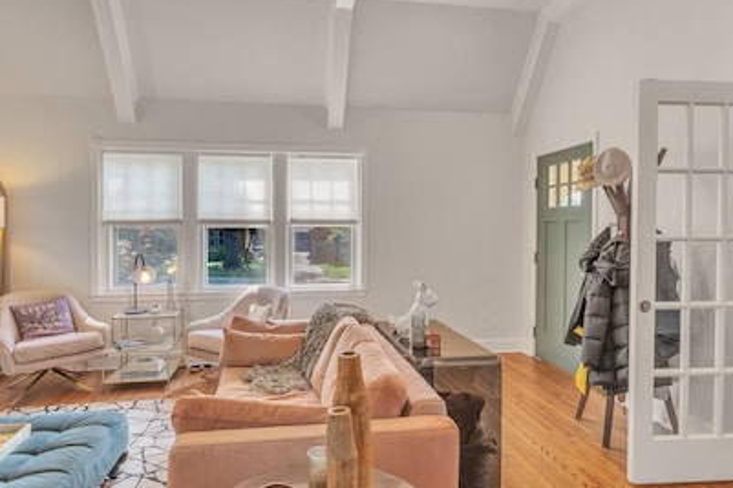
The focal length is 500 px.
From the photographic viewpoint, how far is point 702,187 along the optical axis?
295 cm

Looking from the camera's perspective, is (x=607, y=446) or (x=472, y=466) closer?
(x=472, y=466)

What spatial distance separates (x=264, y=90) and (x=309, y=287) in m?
1.98

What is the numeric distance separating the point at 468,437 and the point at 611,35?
3.17 meters

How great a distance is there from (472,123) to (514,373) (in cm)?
256

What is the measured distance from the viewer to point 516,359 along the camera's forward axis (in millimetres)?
5008

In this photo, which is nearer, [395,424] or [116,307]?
[395,424]

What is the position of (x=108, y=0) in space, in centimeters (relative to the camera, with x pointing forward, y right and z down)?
(393, -200, -189)

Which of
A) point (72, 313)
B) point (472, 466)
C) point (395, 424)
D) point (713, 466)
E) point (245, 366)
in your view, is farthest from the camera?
point (72, 313)

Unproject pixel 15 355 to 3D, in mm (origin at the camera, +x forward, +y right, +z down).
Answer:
(3802, -2658, 847)

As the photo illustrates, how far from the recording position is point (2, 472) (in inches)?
77.2

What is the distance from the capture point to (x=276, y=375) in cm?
297

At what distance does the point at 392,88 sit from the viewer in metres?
4.97

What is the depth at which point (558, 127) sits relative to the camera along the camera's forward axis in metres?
4.59

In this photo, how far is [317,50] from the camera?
4.55m

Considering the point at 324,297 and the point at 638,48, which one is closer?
the point at 638,48

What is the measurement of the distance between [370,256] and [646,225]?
297cm

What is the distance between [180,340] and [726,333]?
13.9ft

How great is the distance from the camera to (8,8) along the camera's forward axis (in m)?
4.05

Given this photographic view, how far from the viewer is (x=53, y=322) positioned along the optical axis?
14.0 feet

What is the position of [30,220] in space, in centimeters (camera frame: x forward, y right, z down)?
(460, -308, -21)

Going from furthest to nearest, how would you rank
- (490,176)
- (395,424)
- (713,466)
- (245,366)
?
1. (490,176)
2. (245,366)
3. (713,466)
4. (395,424)

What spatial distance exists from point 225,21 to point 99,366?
3.23 meters
